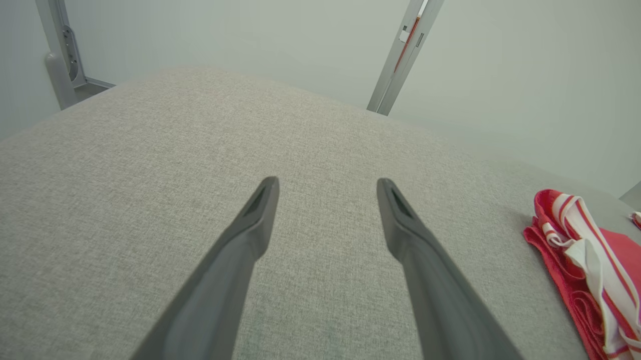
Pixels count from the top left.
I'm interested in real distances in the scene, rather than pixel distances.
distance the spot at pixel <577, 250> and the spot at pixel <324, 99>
Approximately 38.9 cm
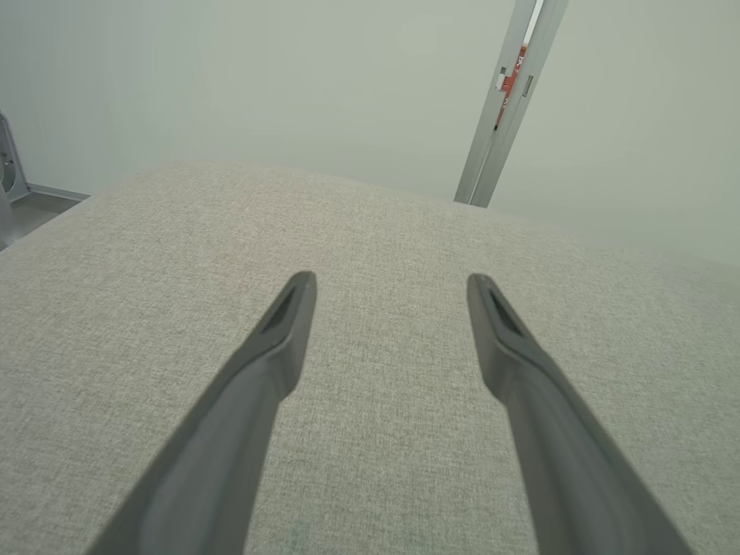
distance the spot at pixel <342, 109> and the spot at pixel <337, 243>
Approximately 47.3 cm
